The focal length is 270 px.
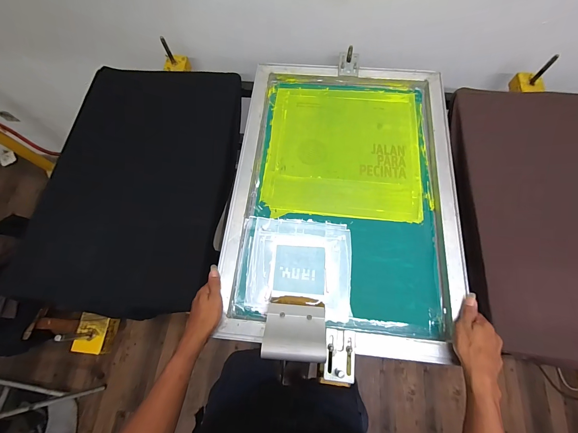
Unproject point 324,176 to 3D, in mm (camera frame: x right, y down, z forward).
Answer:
(80, -90, 614)

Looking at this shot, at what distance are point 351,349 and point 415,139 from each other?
0.489 metres

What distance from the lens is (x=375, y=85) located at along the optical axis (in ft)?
2.291

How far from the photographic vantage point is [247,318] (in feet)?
1.651

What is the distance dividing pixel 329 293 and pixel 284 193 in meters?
0.234

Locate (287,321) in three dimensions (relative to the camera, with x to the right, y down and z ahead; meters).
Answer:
(-0.002, 0.179, 0.458)

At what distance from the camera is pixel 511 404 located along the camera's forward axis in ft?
3.808

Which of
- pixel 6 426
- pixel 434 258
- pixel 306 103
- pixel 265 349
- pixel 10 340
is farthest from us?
pixel 6 426

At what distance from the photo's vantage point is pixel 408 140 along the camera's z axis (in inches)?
25.35

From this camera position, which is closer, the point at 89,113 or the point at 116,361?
the point at 89,113

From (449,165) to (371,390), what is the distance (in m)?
1.058

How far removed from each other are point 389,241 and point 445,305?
151mm

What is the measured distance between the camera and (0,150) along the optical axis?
1719mm

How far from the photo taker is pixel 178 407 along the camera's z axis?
375 mm

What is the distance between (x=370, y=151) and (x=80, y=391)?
1505mm

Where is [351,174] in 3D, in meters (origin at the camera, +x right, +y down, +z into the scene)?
(0.142, -0.094, 0.612)

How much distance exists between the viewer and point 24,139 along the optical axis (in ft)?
4.031

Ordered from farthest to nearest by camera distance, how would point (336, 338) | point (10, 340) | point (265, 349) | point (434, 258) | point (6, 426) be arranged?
point (6, 426) → point (10, 340) → point (434, 258) → point (336, 338) → point (265, 349)

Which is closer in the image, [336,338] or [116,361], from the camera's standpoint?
[336,338]

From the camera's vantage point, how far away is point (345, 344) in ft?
1.529

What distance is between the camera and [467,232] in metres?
0.576

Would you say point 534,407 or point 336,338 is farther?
point 534,407

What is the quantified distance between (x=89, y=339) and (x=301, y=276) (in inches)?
16.86
